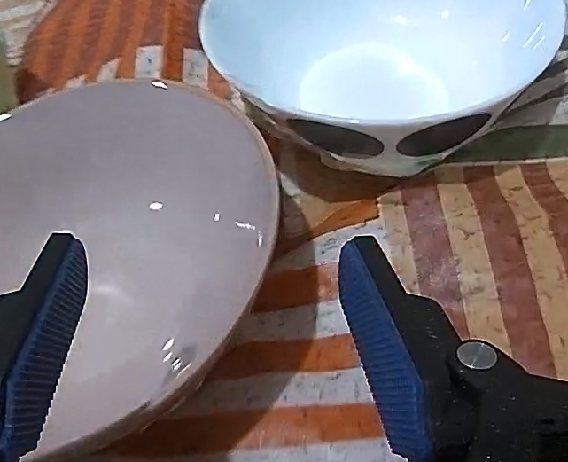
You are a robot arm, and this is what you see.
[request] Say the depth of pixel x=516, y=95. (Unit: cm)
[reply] Somewhere near 16.4 centimetres.
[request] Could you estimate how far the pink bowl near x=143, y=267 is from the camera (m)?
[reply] Maybe 0.203 metres.
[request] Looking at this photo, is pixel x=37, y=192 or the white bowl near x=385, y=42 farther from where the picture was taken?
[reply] The white bowl near x=385, y=42 is further away.
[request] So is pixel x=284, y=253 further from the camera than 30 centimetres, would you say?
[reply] no
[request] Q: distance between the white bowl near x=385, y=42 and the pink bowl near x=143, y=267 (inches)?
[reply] Around 6.1 inches.
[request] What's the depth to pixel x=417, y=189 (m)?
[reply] Looks like 0.191 metres.
